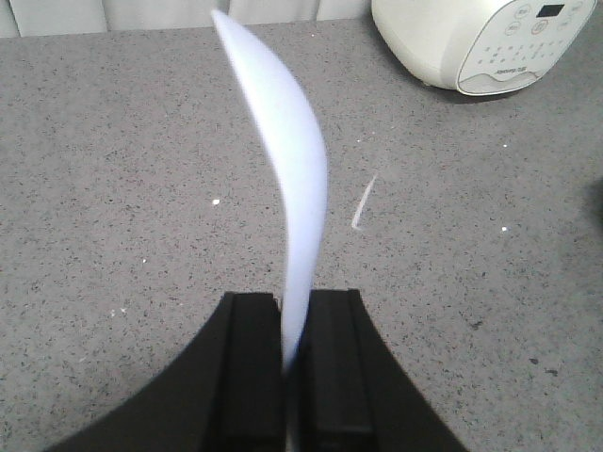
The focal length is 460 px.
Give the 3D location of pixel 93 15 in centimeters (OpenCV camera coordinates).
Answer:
(-22.5, -21.9, 53.6)

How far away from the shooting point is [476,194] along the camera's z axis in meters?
0.500

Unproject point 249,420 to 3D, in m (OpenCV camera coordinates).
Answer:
(-0.007, 0.036, 0.079)

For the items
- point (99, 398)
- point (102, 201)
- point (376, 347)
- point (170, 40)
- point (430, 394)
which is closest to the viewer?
point (376, 347)

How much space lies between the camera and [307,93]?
0.548m

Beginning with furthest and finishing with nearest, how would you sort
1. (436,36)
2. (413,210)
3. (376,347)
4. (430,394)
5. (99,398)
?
(436,36) → (413,210) → (430,394) → (99,398) → (376,347)

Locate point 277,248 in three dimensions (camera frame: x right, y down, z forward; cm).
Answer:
(-1.2, 3.9, 42.5)

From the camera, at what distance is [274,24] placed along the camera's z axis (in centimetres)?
61.2

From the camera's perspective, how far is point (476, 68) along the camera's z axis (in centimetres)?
51.8

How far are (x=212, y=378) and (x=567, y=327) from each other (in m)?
0.443

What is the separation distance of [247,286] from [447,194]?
0.784 feet

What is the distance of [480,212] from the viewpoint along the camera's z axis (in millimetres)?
487

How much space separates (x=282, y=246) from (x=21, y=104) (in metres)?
0.302

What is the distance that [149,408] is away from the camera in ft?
0.241

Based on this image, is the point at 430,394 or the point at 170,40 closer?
the point at 430,394

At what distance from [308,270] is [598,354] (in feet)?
1.400

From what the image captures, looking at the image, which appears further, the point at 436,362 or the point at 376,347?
the point at 436,362

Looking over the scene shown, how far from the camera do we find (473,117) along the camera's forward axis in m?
0.570

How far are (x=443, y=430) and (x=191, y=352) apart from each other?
4.6 centimetres

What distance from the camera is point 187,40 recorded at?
0.567 m

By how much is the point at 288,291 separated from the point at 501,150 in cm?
51.5

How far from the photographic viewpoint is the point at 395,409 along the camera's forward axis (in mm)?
76

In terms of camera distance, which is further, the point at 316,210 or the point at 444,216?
the point at 444,216
